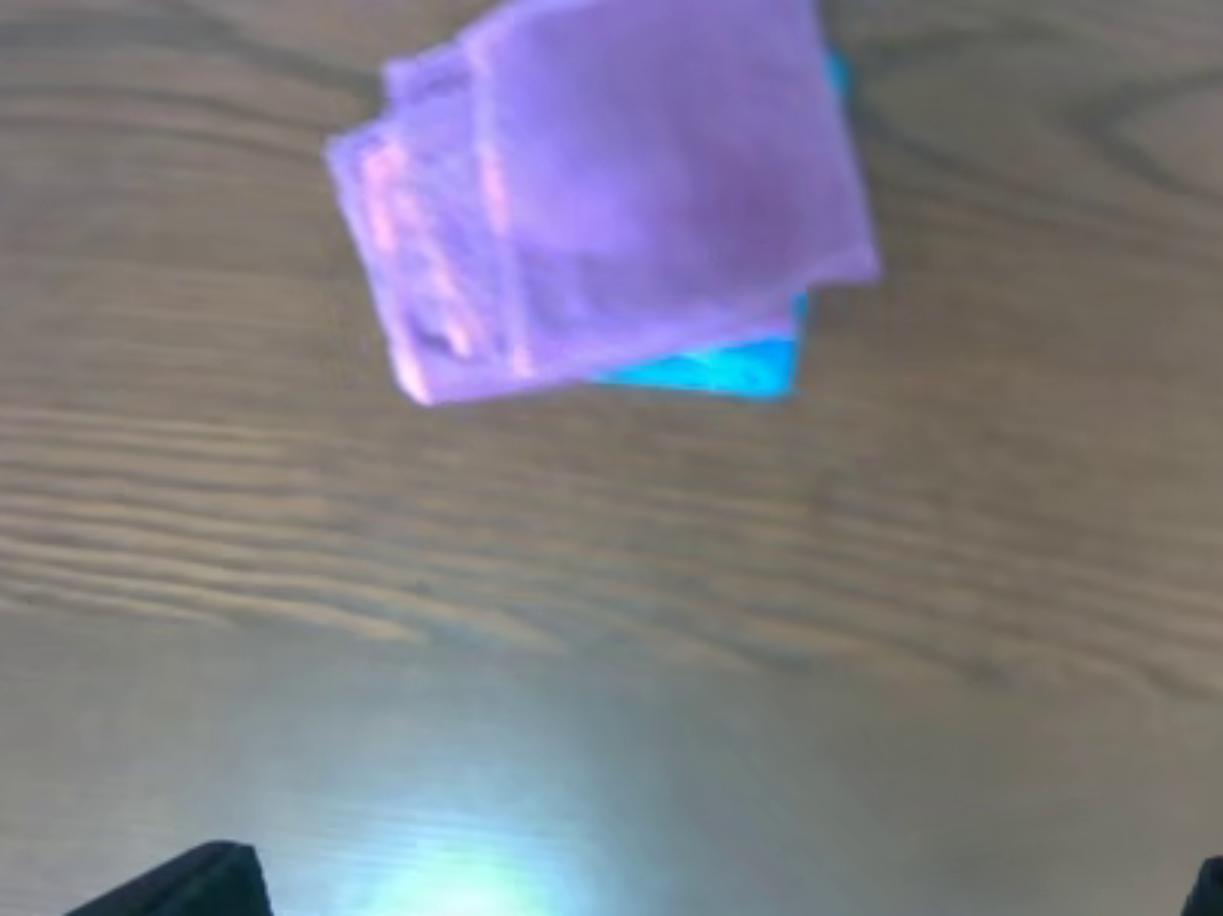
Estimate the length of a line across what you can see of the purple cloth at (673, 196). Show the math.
Physical span ~ 19.2 cm
Edges: (340, 206), (866, 191)
Apparent span = sqrt((866 - 340)**2 + (206 - 191)**2) = 526 px
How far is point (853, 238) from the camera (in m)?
0.352
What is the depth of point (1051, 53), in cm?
43.3
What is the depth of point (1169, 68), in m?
0.435
